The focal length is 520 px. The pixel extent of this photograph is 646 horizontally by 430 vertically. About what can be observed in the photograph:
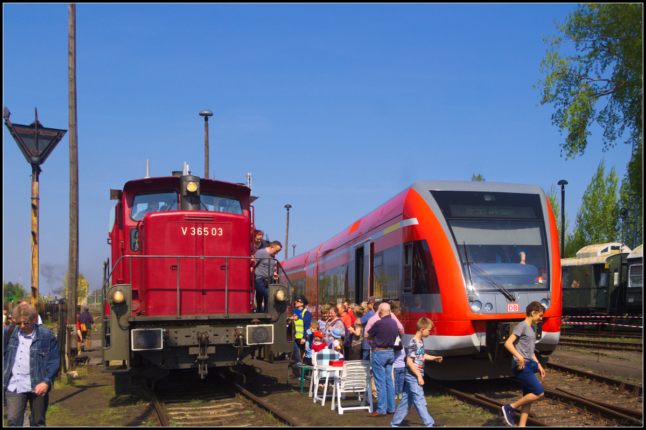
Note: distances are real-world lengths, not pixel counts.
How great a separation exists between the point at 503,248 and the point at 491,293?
0.98m

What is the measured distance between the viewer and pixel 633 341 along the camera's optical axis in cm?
1711

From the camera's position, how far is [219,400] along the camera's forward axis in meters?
8.91

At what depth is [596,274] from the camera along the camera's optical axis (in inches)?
892

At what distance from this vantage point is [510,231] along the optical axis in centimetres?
928

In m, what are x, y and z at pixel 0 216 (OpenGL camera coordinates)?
(-3.31, -0.02, -5.32)

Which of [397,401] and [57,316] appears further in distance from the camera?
[57,316]

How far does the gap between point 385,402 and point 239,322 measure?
2.73m

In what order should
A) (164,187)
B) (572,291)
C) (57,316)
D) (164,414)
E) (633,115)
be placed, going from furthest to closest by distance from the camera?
(57,316)
(572,291)
(633,115)
(164,187)
(164,414)

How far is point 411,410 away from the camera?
809cm

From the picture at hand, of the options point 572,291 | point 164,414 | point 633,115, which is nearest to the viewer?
point 164,414

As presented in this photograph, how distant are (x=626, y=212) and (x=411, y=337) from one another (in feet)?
111

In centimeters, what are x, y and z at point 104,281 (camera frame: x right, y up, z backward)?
(-369, -111, -873)

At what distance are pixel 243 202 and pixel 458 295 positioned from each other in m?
4.27

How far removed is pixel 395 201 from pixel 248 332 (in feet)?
13.6

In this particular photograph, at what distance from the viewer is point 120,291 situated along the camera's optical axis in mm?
7934

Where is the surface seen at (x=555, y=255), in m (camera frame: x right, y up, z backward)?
(4.10, -0.72, -9.15)

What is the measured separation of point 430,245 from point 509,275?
55.5 inches

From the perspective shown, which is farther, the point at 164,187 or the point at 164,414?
the point at 164,187

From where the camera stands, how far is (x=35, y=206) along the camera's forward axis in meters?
9.43

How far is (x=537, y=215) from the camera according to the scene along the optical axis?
9.48 meters

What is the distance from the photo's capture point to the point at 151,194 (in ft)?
30.5

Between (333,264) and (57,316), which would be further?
(57,316)
